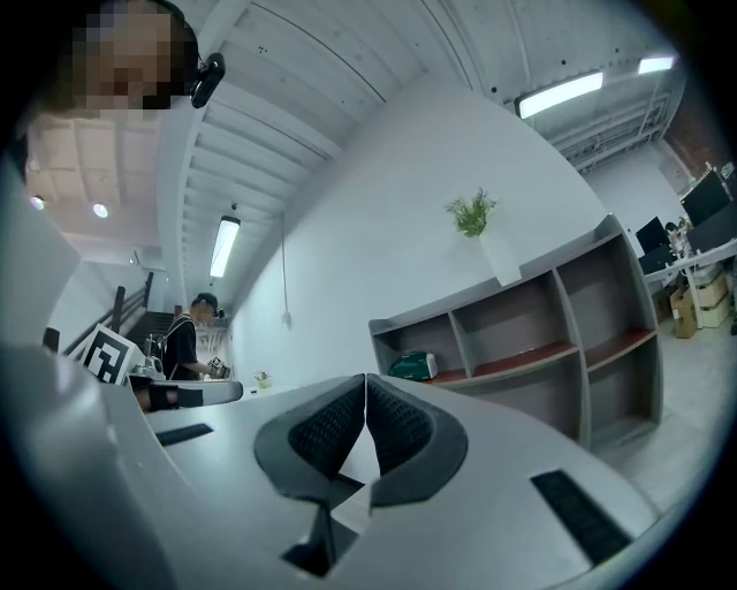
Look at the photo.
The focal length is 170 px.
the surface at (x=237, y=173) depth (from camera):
1.2 meters.
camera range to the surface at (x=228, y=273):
2.6 meters.
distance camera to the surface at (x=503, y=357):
0.5 meters.
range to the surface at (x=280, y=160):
1.3 meters.
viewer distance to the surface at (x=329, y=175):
1.3 meters.
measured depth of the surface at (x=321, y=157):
1.4 meters.
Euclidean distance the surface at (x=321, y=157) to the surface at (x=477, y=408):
1.9 meters.
